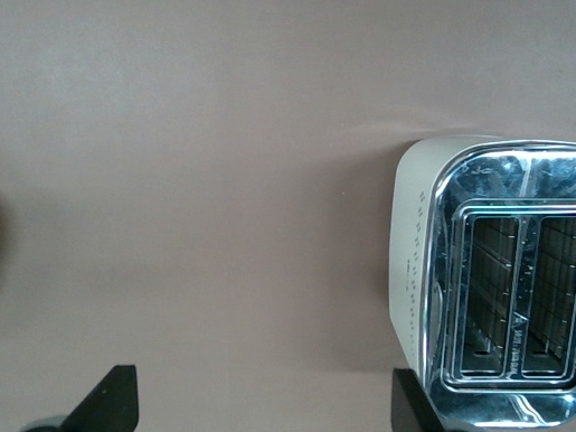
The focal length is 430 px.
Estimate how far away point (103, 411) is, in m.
0.123
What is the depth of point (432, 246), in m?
0.346
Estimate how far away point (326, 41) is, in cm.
47.8
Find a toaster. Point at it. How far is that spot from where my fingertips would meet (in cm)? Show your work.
Where the fingertips would meet: pixel (268, 378), depth ≈ 16.4 cm
Toaster: pixel (507, 226), depth ≈ 35.0 cm
Forward = object depth − fingertip depth = 35.0 − 16.4 = 18.6 cm
Right of the fingertips ≈ 18.2 cm
Down from the fingertips ≈ -5.5 cm
Distance = √(forward² + right² + down²) = √(18.6² + 18.2² + (-5.5)²) = 26.6 cm
